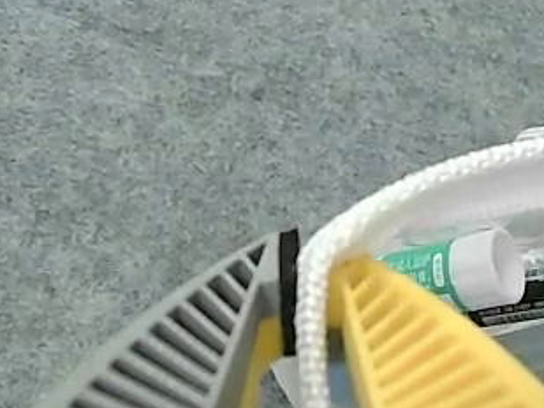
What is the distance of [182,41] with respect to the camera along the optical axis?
0.365m

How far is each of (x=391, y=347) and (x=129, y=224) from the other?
0.225 meters

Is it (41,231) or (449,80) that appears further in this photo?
(449,80)

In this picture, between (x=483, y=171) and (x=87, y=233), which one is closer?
(x=483, y=171)

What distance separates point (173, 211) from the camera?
0.330 meters

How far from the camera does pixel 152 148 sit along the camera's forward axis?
13.41 inches

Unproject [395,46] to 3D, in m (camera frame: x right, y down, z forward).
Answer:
(0.060, -0.076, 0.380)

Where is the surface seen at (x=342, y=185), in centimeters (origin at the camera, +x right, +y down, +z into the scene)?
(3.0, -0.8, 34.5)

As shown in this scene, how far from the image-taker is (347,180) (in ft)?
1.135

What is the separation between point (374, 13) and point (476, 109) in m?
0.070

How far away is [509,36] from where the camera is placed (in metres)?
0.393

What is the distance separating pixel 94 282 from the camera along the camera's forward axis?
12.38 inches

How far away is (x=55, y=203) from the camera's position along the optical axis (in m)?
0.325

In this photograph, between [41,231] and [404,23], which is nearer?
[41,231]

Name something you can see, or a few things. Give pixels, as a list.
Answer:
- green-capped tube (451, 264)

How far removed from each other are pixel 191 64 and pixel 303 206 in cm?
8.4

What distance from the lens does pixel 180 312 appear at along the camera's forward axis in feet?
0.383

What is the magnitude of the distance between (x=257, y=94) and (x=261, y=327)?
244 millimetres
